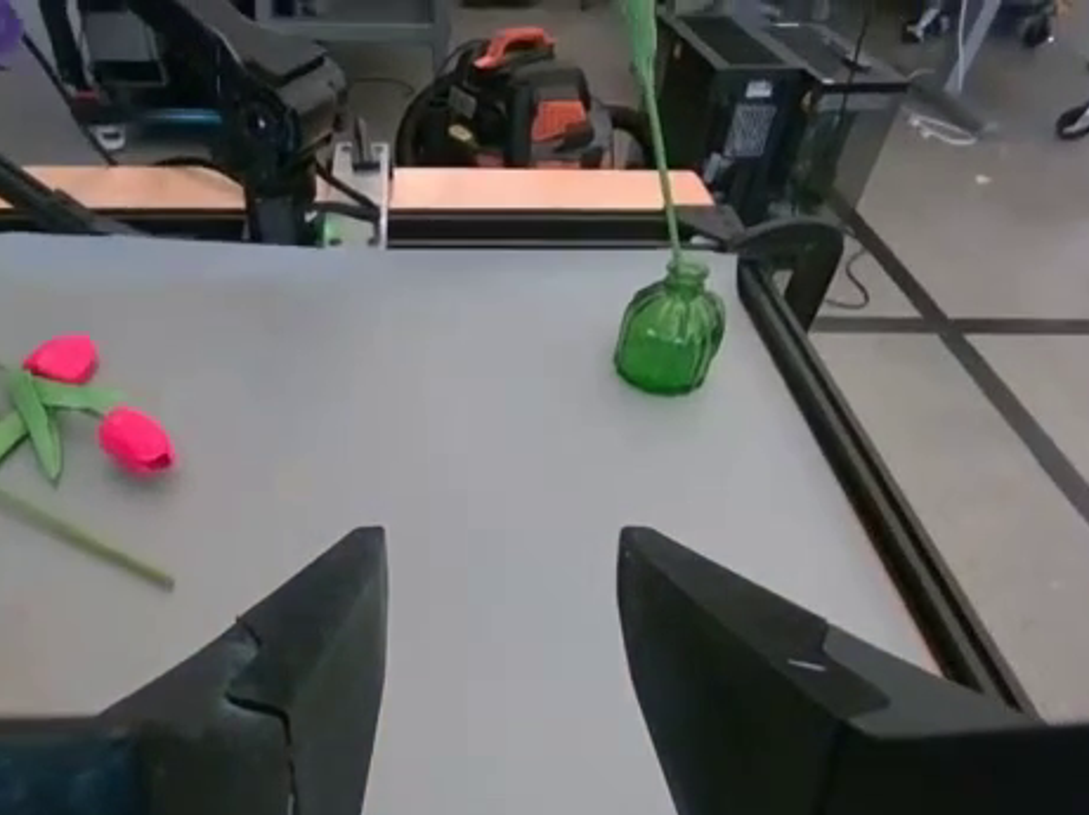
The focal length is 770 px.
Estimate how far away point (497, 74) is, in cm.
165.8
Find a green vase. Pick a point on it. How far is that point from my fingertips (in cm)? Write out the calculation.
Where the fingertips would meet: at (507, 559), depth ≈ 10.9 cm
Green vase: at (674, 315), depth ≈ 48.9 cm
Forward = object depth − fingertip depth = 48.9 − 10.9 = 38.0 cm
Right of the fingertips ≈ 14.4 cm
Down from the fingertips ≈ -9.2 cm
Total distance = √(forward² + right² + down²) = √(38.0² + 14.4² + (-9.2)²) = 41.7 cm
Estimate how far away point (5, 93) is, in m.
2.804
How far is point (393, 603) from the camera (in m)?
0.393
